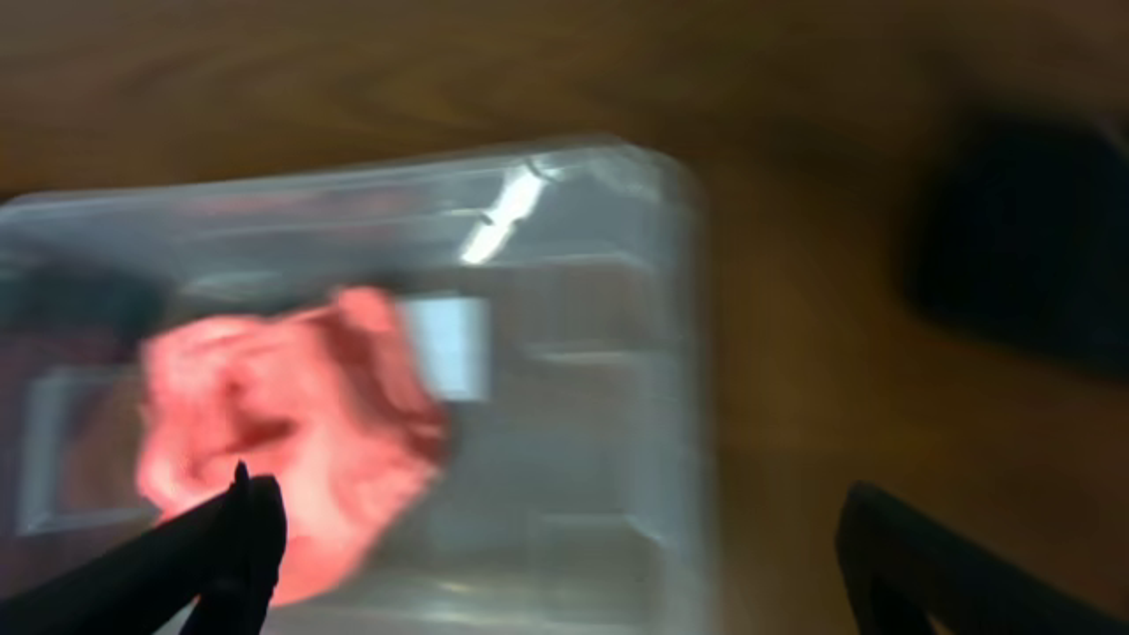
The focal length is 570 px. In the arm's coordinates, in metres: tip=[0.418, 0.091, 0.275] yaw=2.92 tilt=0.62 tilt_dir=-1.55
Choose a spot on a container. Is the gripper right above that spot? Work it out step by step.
Container: at (526, 240)
Spot straight below the gripper: (634, 443)
Offset right in the image ≈ -0.069 m
Offset up in the image ≈ 0.134 m
Image right, in the arm's axes = (cos(yaw), sin(yaw)) = (cos(2.92), sin(2.92)) = (-0.976, 0.220)
Image up, in the arm's axes = (-sin(yaw), cos(yaw)) = (-0.220, -0.976)
Move = offset right × image right + offset up × image up = -0.069 × (-0.976, 0.220) + 0.134 × (-0.220, -0.976) = (0.038, -0.146) m
Target = tip + move = (0.418, 0.091) + (0.038, -0.146) = (0.456, -0.055) m
Length of the move = √(0.038² + (-0.146)²) = 0.151 m
Lined up (within 0.02 m)? 0.151 ≥ 0.02, so no
